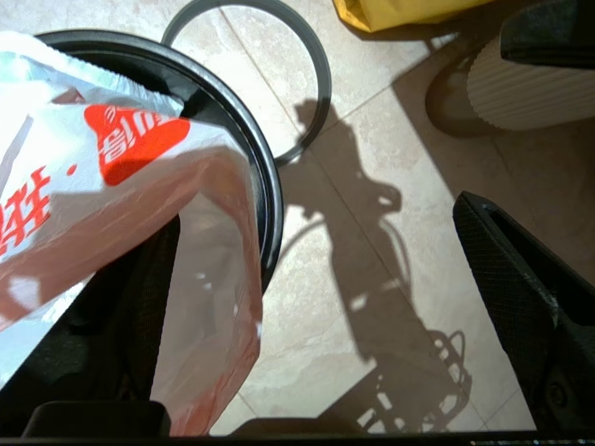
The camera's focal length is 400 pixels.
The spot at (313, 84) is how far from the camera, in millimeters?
622 millimeters
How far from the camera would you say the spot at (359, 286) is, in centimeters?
65.6 centimeters
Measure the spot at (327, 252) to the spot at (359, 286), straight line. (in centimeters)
8.0 centimeters
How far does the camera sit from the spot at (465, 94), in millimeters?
603 millimeters
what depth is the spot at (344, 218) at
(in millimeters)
645 millimeters
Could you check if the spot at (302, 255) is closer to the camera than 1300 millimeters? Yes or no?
yes
